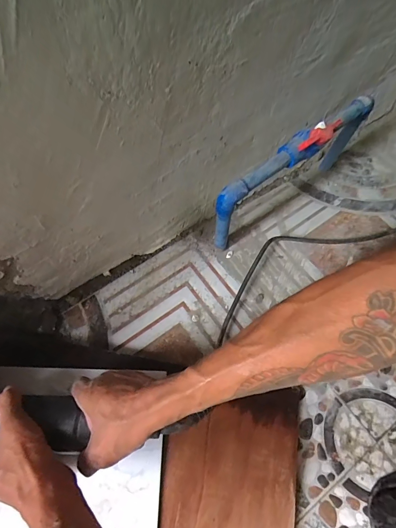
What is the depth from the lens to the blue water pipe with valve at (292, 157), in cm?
46.2
